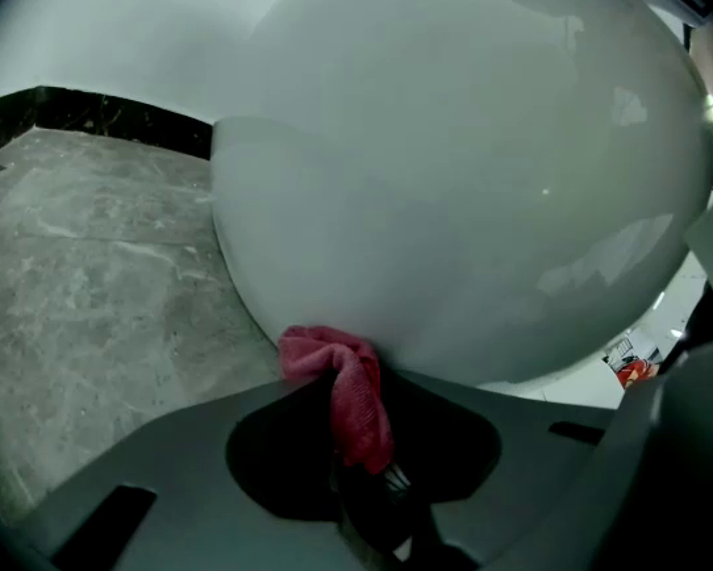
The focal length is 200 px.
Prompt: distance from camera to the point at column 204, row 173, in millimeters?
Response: approx. 377mm

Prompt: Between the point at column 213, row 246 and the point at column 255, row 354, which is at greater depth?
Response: the point at column 213, row 246

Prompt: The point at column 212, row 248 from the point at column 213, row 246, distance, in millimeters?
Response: approx. 4mm

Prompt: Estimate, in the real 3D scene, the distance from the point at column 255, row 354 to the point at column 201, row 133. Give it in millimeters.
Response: approx. 580mm

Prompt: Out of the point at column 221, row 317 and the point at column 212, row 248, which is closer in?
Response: the point at column 221, row 317

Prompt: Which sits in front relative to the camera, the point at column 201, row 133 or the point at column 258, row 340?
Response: the point at column 258, row 340

